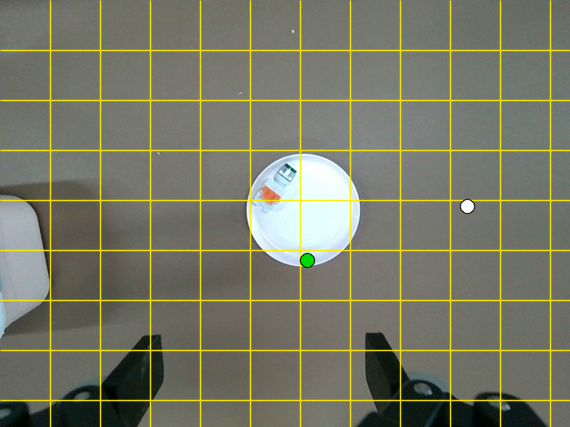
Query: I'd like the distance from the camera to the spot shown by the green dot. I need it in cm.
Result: Roughly 57.7 cm
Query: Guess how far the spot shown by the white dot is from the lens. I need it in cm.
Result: Roughly 57.6 cm
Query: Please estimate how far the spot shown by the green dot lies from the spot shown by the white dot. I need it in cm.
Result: Roughly 28.5 cm
